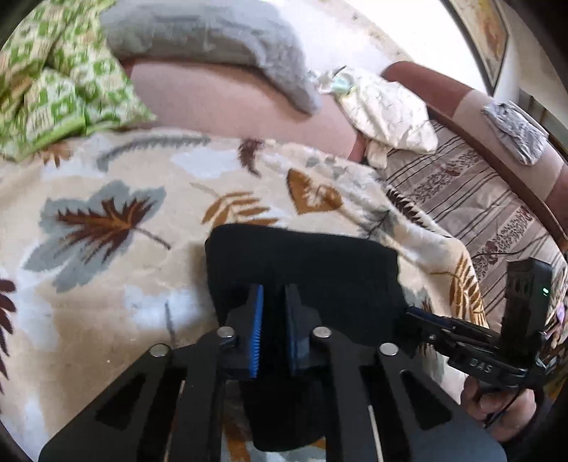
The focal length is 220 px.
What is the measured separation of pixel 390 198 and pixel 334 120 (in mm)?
263

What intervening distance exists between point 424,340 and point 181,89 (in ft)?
1.81

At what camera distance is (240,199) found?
0.27 metres

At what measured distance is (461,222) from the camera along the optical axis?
406 mm

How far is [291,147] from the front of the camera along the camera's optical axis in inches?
19.39

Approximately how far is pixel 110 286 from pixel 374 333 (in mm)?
215

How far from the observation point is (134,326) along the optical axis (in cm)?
11.7

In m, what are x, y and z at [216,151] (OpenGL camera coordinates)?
(-0.098, 0.137, -0.346)

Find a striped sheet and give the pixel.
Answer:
(479, 198)

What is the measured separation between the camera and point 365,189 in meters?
0.48

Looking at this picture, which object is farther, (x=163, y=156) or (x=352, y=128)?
(x=352, y=128)

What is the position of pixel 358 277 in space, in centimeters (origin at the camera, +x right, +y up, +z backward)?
(7.5, -4.0, -18.1)

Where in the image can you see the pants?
[319, 270]

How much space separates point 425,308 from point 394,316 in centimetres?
13.6

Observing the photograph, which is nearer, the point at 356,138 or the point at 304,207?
the point at 304,207

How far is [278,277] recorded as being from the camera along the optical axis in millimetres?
154

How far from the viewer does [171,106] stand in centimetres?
36.5

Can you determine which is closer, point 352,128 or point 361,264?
point 361,264

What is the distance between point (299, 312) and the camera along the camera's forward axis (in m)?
0.09
